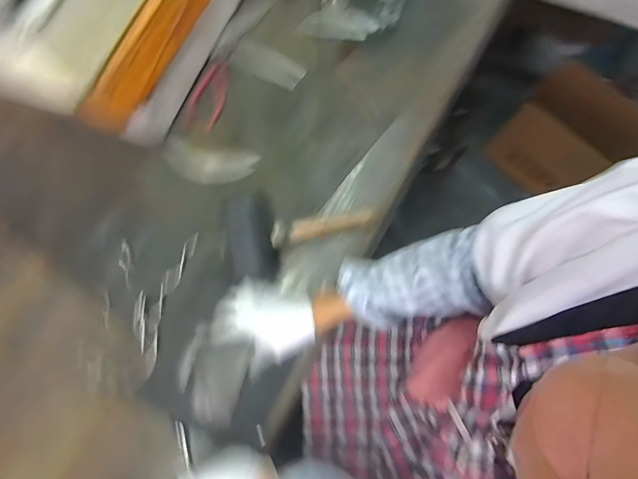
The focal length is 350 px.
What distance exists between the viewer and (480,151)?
130.4cm

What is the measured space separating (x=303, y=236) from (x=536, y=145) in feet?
3.31

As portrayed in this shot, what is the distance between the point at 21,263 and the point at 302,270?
1.411 ft

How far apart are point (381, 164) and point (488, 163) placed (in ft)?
2.97

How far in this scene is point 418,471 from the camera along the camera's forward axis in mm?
467

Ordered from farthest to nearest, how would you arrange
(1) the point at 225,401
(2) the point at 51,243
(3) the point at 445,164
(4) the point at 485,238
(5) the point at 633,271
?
(3) the point at 445,164 > (2) the point at 51,243 > (1) the point at 225,401 > (4) the point at 485,238 > (5) the point at 633,271

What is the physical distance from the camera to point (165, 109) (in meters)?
0.58

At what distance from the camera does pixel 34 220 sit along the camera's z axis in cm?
54.5

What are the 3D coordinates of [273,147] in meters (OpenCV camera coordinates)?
(-0.080, -0.164, 0.626)

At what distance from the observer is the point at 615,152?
1.15 meters

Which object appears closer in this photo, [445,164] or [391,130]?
[391,130]

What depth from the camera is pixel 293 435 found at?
54.1cm

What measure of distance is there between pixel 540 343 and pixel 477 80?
4.764 feet

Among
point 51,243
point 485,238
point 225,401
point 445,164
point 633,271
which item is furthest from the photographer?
point 445,164

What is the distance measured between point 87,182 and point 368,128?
1.492ft

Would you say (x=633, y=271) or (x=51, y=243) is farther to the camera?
(x=51, y=243)

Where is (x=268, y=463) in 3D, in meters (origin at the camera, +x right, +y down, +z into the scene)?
(-0.061, 0.267, 0.420)

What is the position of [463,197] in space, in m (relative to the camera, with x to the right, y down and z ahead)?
(0.532, -0.155, 1.296)

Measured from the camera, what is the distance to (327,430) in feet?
1.79

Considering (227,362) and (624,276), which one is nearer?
(624,276)

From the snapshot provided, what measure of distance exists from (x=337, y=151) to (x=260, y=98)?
0.522 ft

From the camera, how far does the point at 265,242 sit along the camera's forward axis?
1.716 ft

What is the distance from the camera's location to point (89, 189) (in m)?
0.55
